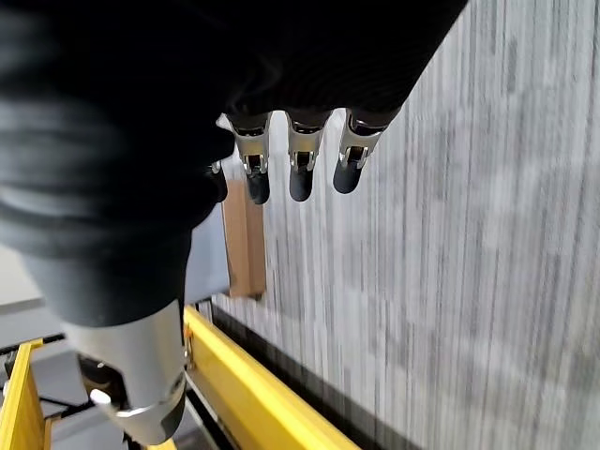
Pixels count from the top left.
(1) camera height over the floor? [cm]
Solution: 60.4
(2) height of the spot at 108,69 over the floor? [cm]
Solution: 59.2
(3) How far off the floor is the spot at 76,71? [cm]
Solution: 59.6
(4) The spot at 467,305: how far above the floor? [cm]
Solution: 0.0
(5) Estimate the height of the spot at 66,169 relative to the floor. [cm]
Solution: 59.9
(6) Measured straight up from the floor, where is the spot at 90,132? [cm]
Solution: 59.5
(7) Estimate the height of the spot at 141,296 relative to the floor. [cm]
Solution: 59.0
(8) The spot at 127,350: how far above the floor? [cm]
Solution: 59.4
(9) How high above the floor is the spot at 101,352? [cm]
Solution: 59.9
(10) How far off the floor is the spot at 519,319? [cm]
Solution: 0.0
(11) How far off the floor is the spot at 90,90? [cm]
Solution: 59.4
